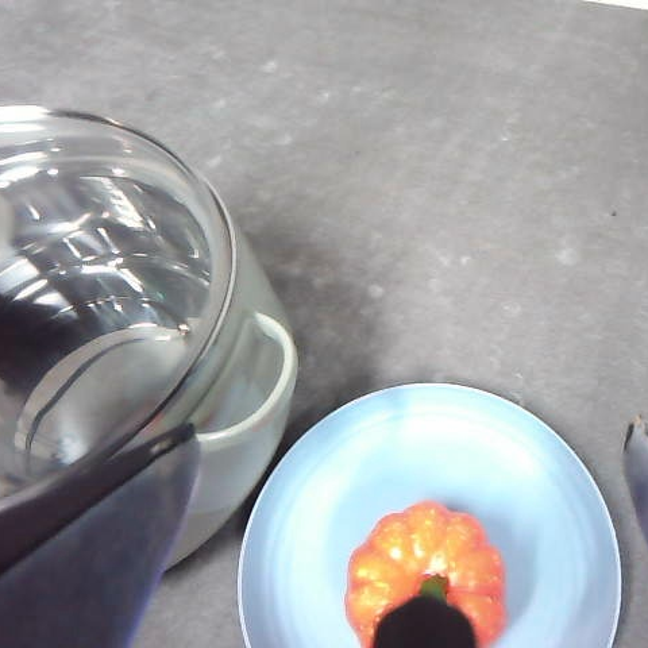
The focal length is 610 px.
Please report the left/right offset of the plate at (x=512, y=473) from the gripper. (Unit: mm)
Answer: right by 58 millimetres
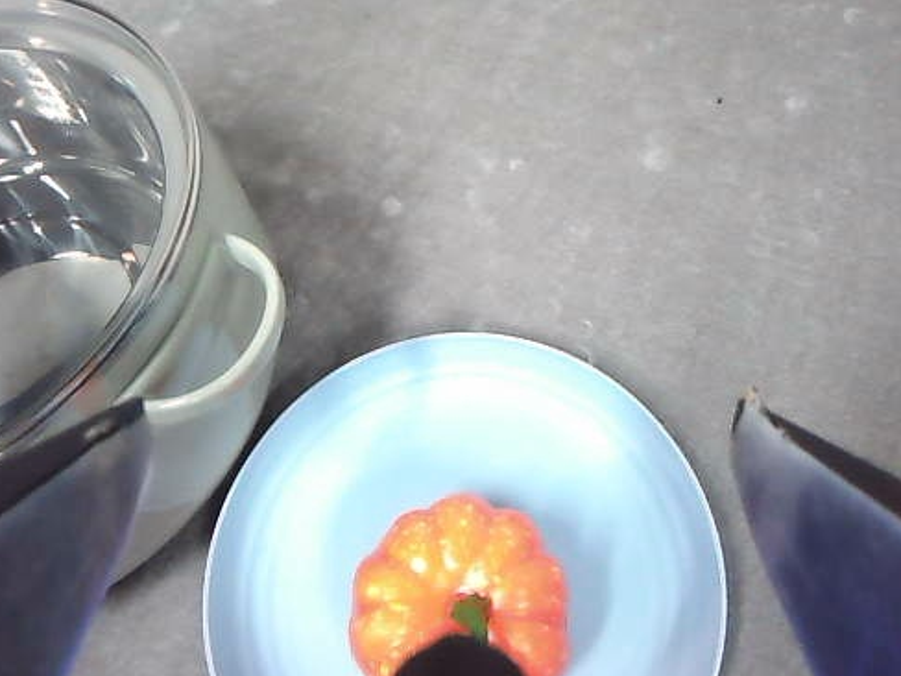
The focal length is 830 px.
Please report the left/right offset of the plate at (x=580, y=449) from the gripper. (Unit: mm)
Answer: right by 59 millimetres
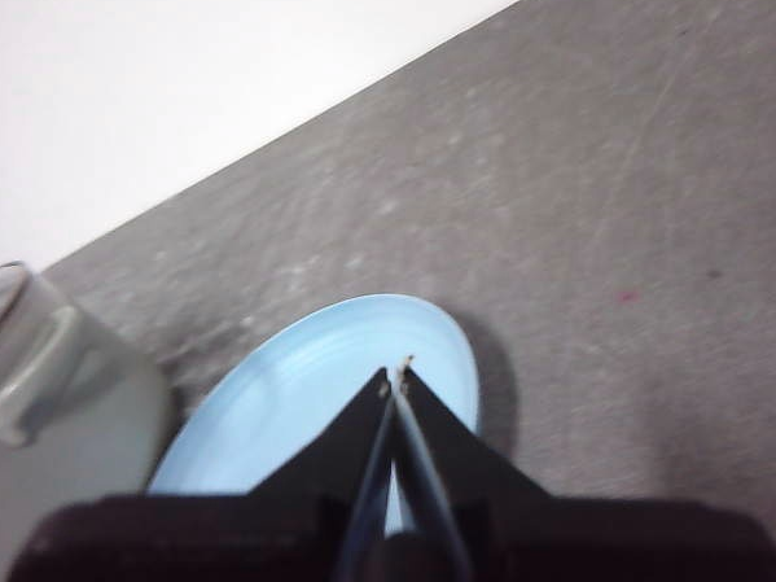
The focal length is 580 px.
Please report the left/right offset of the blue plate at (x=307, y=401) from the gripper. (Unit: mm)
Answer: left by 51 millimetres
